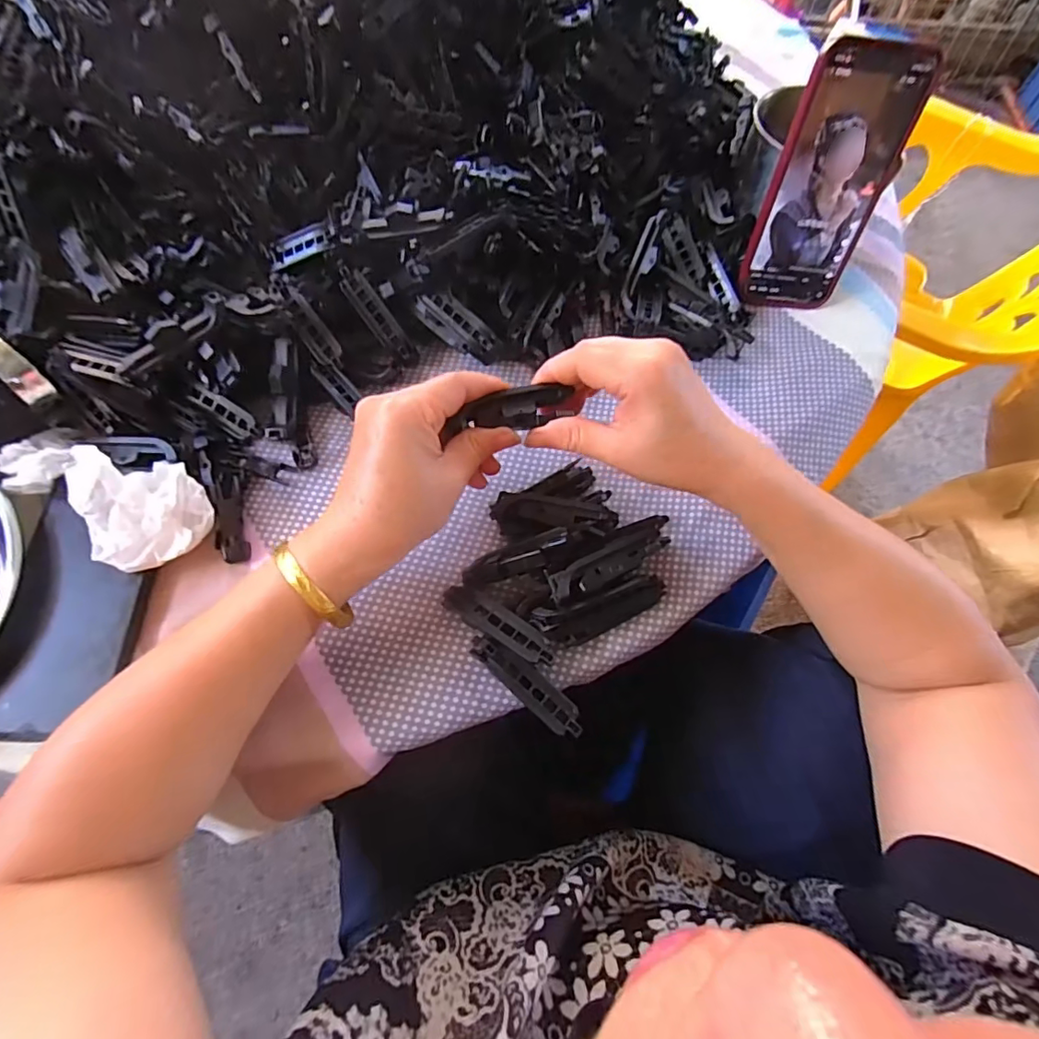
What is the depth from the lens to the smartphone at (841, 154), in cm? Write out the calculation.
Edges: (890, 39), (772, 305)
Physical size across the view ≈ 20.4 cm
Size in pixels = √((890 - 772)² + (305 - 39)²) = 291 px
Focal length ≈ 520 px
Depth = focal length × physical size / size in pixels = 520 × 20.4 / 291 = 36.5 cm
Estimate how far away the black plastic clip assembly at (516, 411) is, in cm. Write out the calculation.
Edges: (443, 425), (575, 398)
Physical size across the view ≈ 7.5 cm
Size in pixels = √((575 - 443)² + (425 - 398)²) = 135 px
Depth = focal length × physical size / size in pixels = 520 × 7.5 / 135 = 28.9 cm
